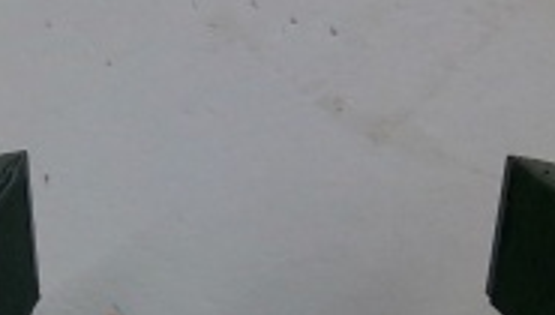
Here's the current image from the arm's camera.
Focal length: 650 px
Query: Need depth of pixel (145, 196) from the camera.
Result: The camera sees pixel (145, 196) at a depth of 18.1 centimeters.
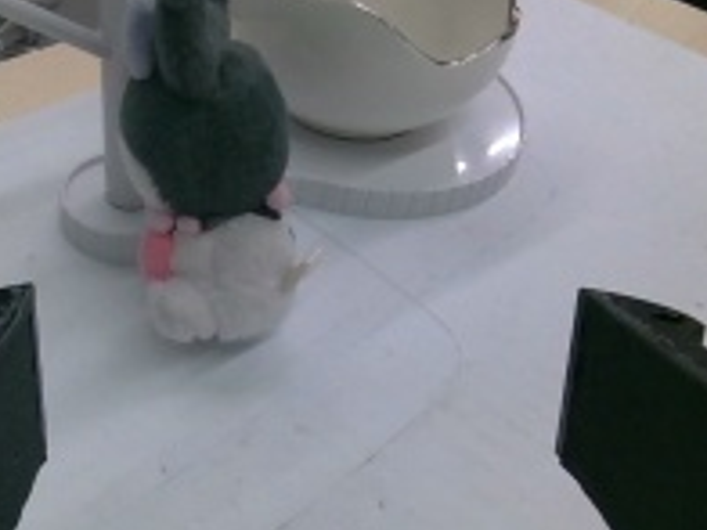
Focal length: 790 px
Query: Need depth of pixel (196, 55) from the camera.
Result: The camera sees pixel (196, 55) at a depth of 22.5 centimeters.
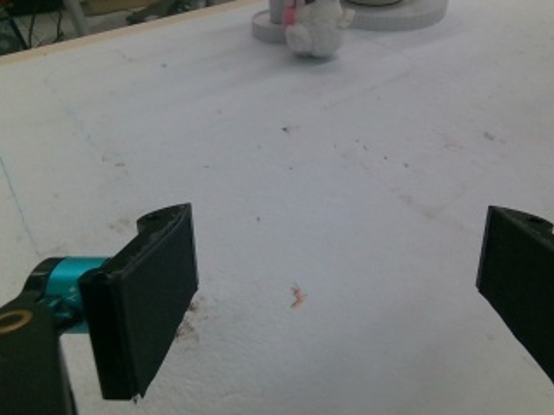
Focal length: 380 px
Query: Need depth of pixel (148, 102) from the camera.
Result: The camera sees pixel (148, 102) at a depth of 30.4 centimeters.
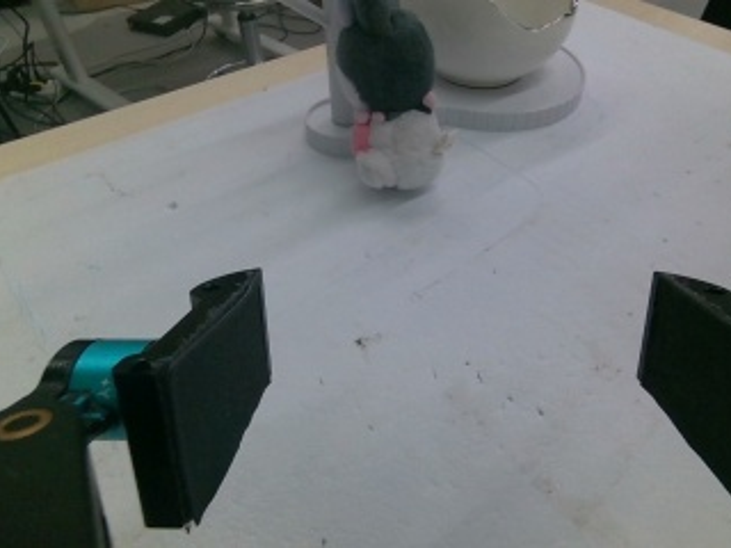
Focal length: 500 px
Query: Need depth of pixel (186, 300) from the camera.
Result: The camera sees pixel (186, 300) at a depth of 26.1 centimeters.
